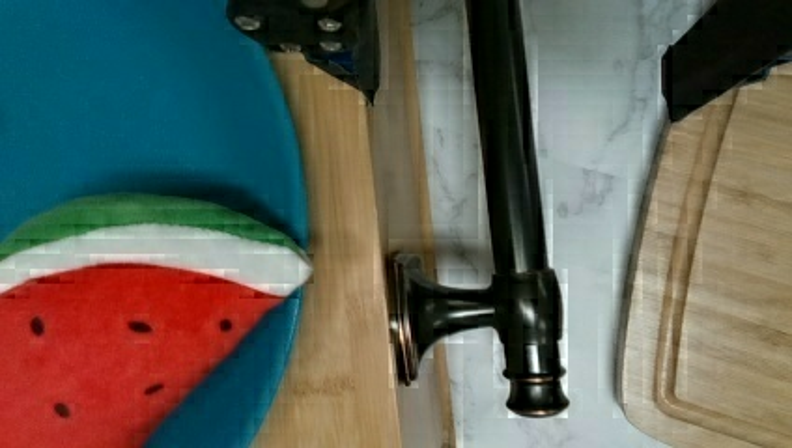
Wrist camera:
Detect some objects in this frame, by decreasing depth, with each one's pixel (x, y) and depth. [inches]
wooden cutting board: [707, 348]; 11.0 in
blue plate: [98, 96]; 8.1 in
watermelon slice toy: [114, 308]; 5.9 in

